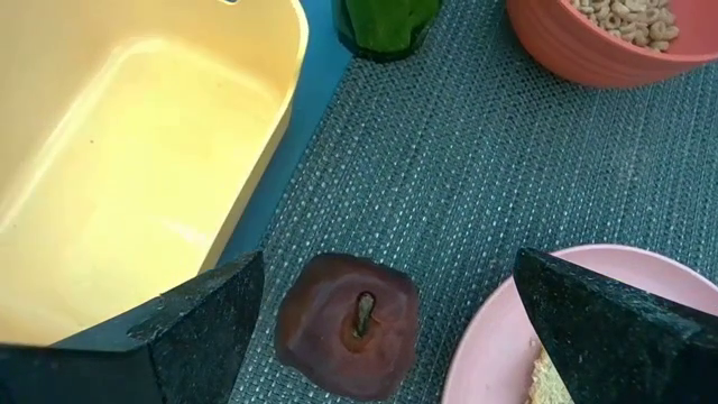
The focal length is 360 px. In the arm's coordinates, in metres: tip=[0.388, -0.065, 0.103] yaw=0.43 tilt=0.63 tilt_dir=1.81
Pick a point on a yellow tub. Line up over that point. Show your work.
Yellow tub: pixel (147, 158)
Where the gripper would land: (374, 277)
Error right in the image ≈ -0.125 m
Error up in the image ≈ 0.074 m
Image right, in the arm's axes = (cos(yaw), sin(yaw)) = (cos(0.43), sin(0.43)) = (0.909, 0.417)
Image up, in the arm's axes = (-sin(yaw), cos(yaw)) = (-0.417, 0.909)
Move = error right · image right + error up · image up = -0.125 · (0.909, 0.417) + 0.074 · (-0.417, 0.909) = (-0.144, 0.015) m
New position = tip + move = (0.388, -0.065) + (-0.144, 0.015) = (0.244, -0.050) m
Distance to move = √((-0.144)² + 0.015²) = 0.145 m
Lined up before moving (within 0.02 m)? 0.145 ≥ 0.02, so no
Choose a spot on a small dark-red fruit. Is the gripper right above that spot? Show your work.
Small dark-red fruit: pixel (349, 323)
Where the gripper would land: (374, 277)
Error right in the image ≈ -0.009 m
Error up in the image ≈ -0.018 m
Image right, in the arm's axes = (cos(yaw), sin(yaw)) = (cos(0.43), sin(0.43)) = (0.909, 0.417)
Image up, in the arm's axes = (-sin(yaw), cos(yaw)) = (-0.417, 0.909)
Move = error right · image right + error up · image up = -0.009 · (0.909, 0.417) + (-0.018) · (-0.417, 0.909) = (-0.001, -0.020) m
New position = tip + move = (0.388, -0.065) + (-0.001, -0.020) = (0.387, -0.085) m
Distance to move = √((-0.001)² + (-0.020)²) = 0.02002 m
Lined up (within 0.02 m)? 0.02002 ≥ 0.02, so no
